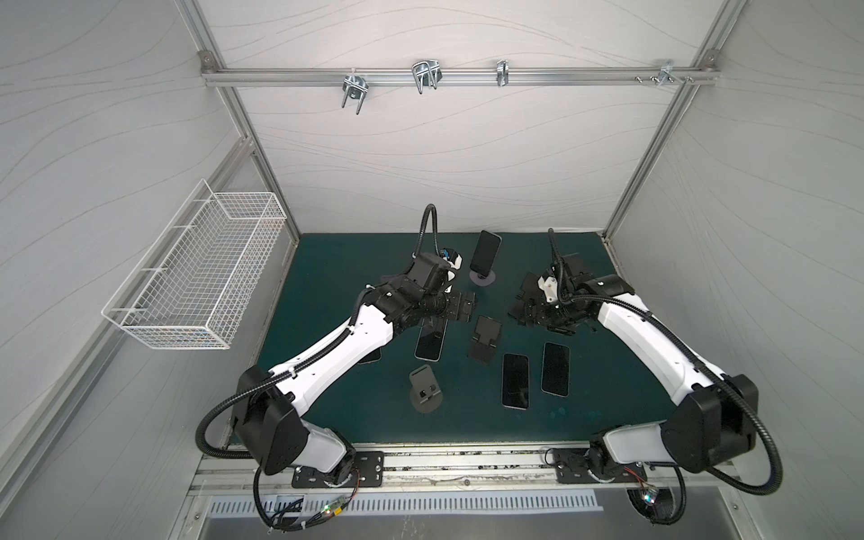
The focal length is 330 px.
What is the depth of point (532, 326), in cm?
75.0
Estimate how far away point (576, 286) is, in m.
0.618
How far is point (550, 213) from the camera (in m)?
1.221
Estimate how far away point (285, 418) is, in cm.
39.4
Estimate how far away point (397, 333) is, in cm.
54.8
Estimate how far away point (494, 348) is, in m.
0.914
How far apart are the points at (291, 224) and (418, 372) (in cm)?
75.1
